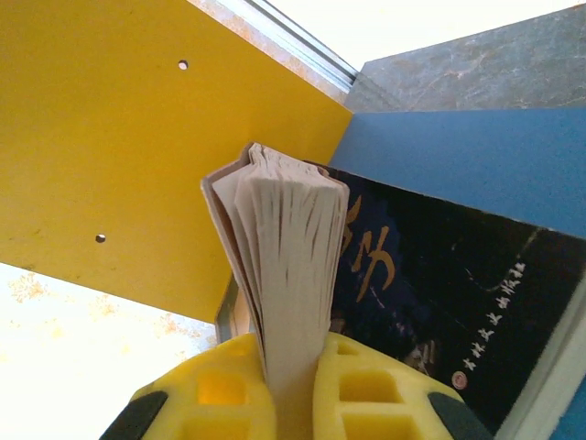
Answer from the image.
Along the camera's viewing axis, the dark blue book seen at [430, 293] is 0.13 m out.
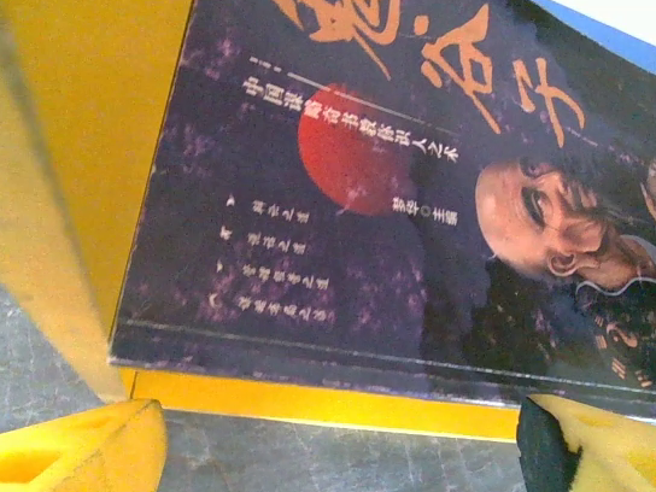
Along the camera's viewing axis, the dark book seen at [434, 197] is 0.14 m out.
